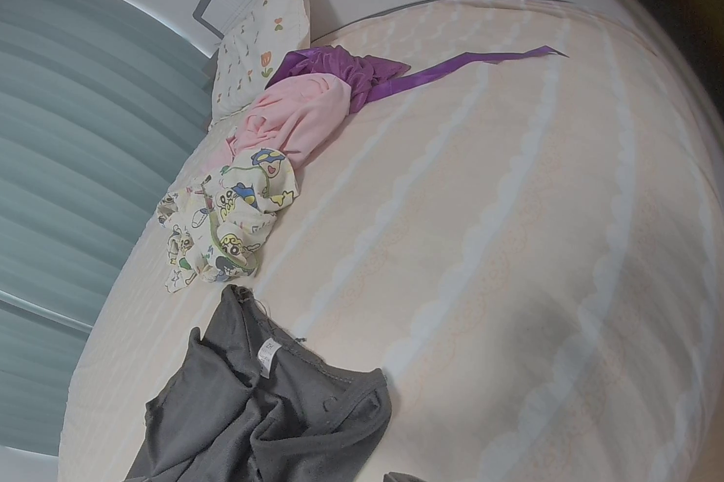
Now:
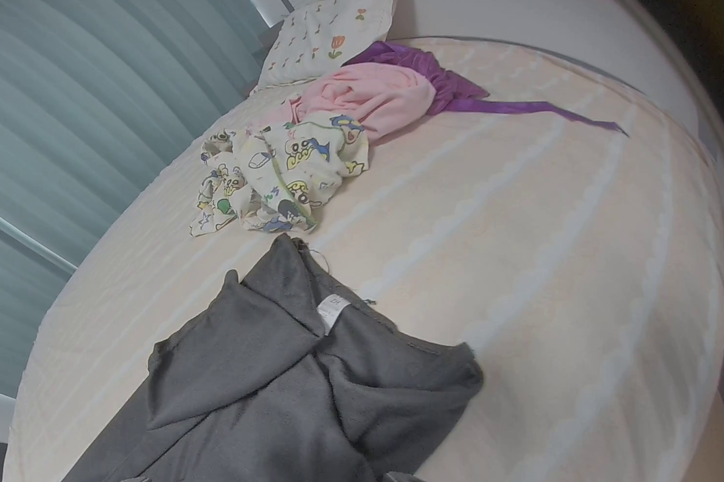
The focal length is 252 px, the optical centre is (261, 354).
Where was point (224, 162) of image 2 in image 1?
[176, 222]
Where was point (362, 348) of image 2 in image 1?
[293, 387]
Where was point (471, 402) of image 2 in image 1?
[389, 428]
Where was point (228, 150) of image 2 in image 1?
[177, 211]
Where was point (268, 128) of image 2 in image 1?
[208, 177]
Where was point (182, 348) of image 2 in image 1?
[168, 403]
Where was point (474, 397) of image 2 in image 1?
[392, 423]
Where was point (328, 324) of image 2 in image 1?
[266, 368]
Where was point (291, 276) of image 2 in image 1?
[234, 327]
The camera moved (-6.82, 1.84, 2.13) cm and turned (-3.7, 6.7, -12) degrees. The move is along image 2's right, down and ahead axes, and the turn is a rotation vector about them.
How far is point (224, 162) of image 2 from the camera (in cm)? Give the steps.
In image 1: (176, 222)
Lens distortion: too large to triangulate
Depth by eye ≈ 28.9 cm
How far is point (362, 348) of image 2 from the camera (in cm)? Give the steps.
In image 1: (293, 387)
Lens distortion: small
Corrected for the turn = (293, 387) rotated by (3.7, -6.7, 12) degrees = (258, 373)
Shift in x = 258 − 362 = -104 px
Pixels from centre = 258 − 261 = -3 px
Depth = (focal length × move right − pixels from centre × move ahead) ÷ shift = (252 × (-6.82) − (-3) × 2.13) ÷ (-104) = (-1718.64 − (-6.39)) ÷ (-104) = -1712.25 ÷ (-104) = 16.5 cm
